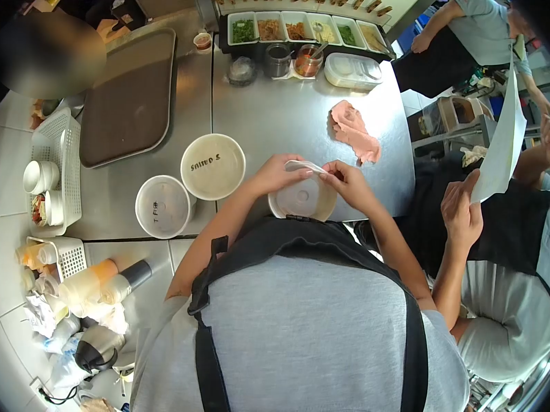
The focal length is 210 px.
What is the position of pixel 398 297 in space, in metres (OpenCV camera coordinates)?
(0.124, 0.088, 0.169)

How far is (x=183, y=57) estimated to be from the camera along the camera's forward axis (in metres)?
0.471

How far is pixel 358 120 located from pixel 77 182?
0.838 m

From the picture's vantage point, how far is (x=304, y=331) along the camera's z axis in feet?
0.511

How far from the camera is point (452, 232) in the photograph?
0.785ft

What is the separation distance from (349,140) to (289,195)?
0.758ft

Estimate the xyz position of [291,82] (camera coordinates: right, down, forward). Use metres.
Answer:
(0.051, -0.355, 0.533)

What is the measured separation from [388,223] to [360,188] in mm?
80

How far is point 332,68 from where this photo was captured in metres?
0.452

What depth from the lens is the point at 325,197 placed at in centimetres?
41.9

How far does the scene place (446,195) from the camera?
258 millimetres

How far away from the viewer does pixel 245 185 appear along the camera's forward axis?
15.25 inches

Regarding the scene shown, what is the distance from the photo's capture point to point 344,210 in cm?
50.8

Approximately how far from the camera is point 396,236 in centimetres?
32.7

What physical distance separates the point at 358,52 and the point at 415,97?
153.7 cm

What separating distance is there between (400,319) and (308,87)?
594 mm

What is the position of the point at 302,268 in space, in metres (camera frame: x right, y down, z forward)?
(0.028, 0.063, 0.207)

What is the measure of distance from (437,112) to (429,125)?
0.368 feet
